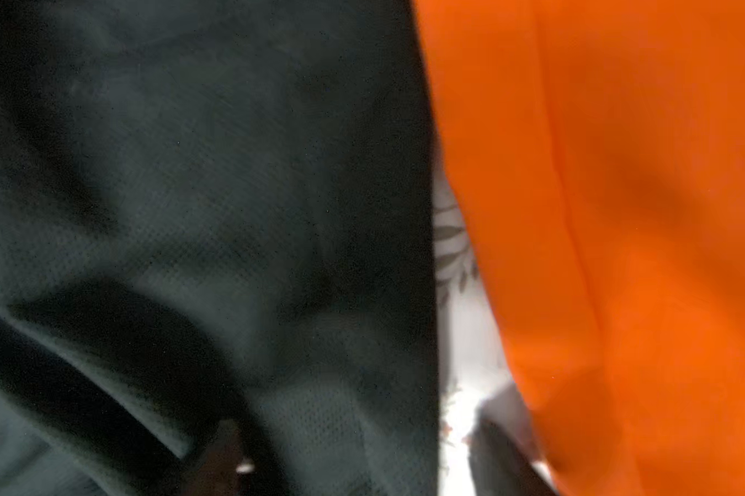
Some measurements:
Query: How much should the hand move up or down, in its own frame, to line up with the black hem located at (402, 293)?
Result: 36 mm up
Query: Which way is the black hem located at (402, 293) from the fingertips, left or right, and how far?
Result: 10 mm to the right
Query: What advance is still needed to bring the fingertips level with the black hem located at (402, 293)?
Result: 11 mm
